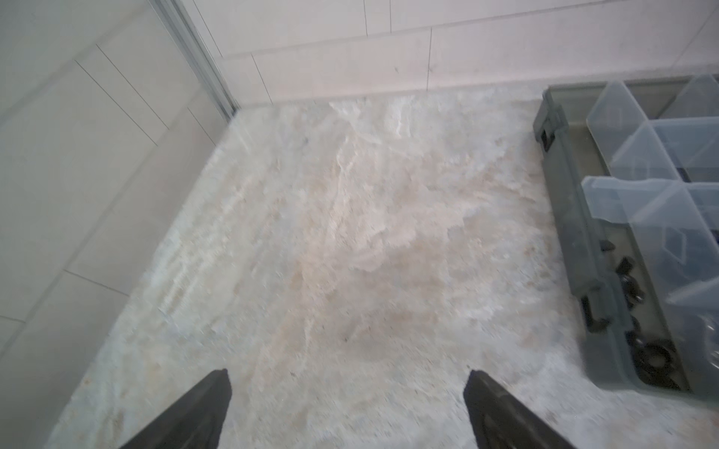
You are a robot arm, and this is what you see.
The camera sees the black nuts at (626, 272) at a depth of 22.0 cm.
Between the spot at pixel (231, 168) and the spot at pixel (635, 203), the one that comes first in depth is the spot at pixel (635, 203).
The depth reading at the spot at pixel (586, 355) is 20.3 cm.
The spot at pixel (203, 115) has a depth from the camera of 47.5 cm.
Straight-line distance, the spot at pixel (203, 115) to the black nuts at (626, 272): 62.7 cm.
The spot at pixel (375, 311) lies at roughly 25.3 cm from the camera.
